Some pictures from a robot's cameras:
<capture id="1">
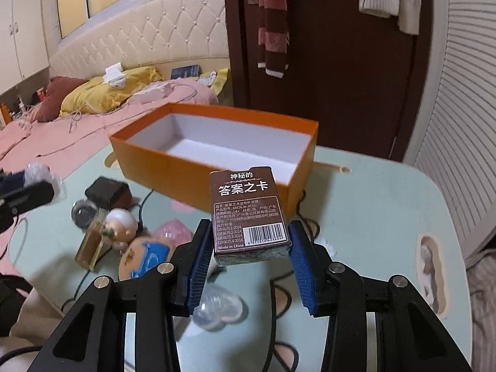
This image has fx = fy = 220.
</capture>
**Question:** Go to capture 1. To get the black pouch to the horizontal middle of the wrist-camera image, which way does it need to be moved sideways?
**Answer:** right

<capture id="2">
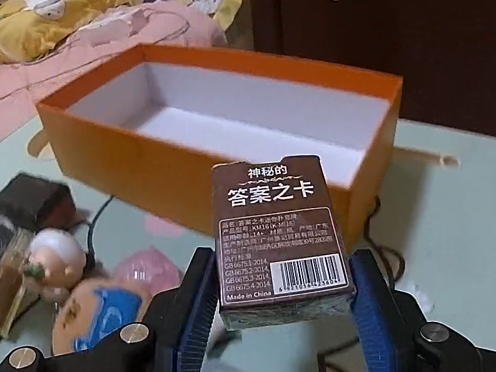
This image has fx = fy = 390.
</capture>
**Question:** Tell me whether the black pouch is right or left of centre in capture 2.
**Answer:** left

